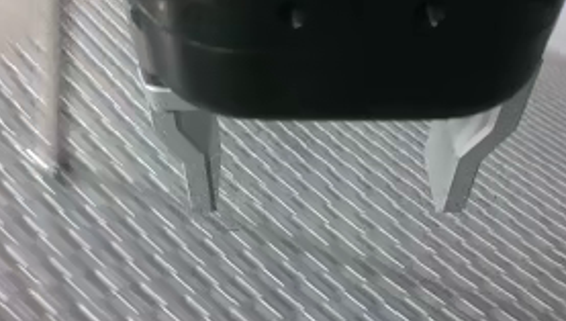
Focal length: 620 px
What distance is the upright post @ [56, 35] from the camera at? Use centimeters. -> roughly 28.8 centimeters
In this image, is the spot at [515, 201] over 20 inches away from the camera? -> no
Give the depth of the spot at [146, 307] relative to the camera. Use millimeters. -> roughly 263 millimeters
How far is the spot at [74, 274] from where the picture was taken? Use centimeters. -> roughly 26.9 centimeters
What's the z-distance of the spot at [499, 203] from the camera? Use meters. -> roughly 0.411 meters
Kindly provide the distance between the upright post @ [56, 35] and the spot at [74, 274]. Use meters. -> roughly 0.110 meters
